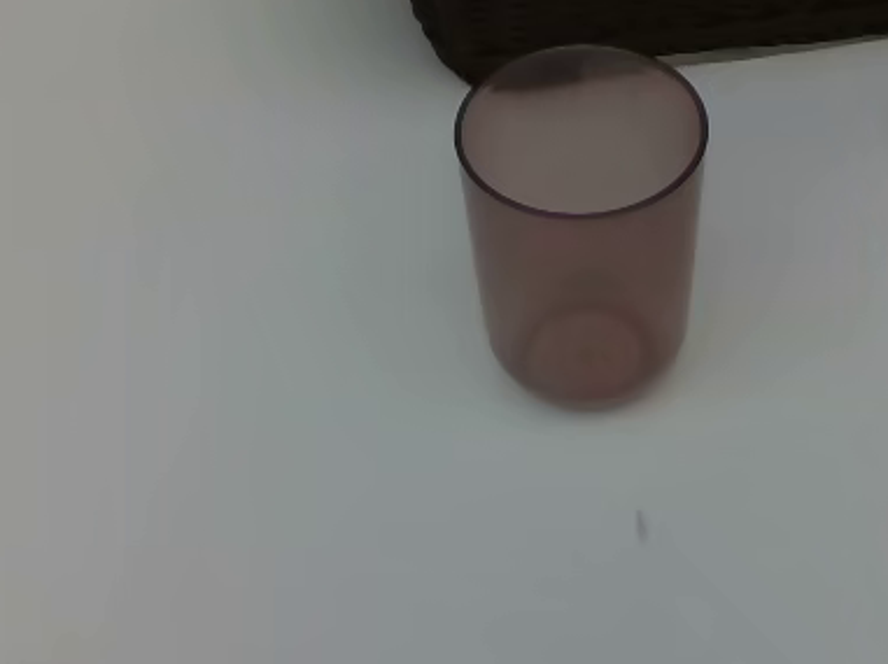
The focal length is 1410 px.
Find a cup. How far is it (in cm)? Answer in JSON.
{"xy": [583, 222], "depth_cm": 35.7}
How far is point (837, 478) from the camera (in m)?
0.42
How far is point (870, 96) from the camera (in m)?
0.52
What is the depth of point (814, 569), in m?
0.40
